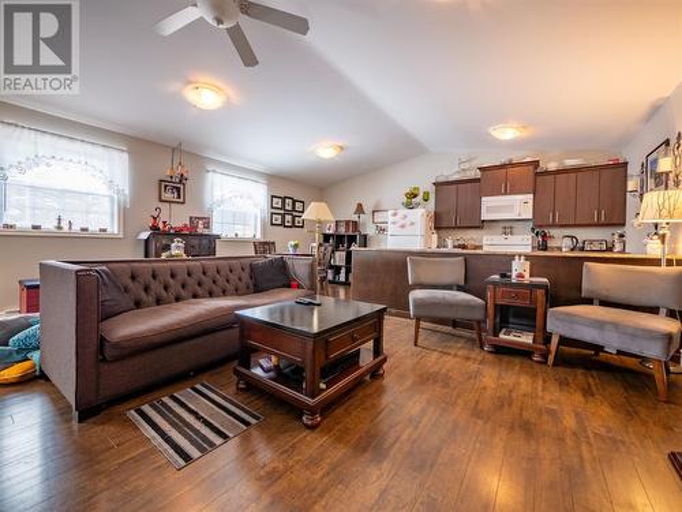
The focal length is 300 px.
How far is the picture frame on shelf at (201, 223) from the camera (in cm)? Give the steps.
Edges: (188, 224), (211, 224)
Actual size ≈ 34.4 cm
Size in the image = 211 - 188 = 23 px
Distance = focal length * actual size / size in the image = 300 * 34.4 / 23 = 448.7 cm
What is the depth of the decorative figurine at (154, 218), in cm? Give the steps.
Edges: (156, 206), (154, 231)
Actual size ≈ 33.7 cm
Size in the image = sqrt((156 - 154)^2 + (231 - 206)^2) = 25 px
Distance = focal length * actual size / size in the image = 300 * 33.7 / 25 = 404.4 cm
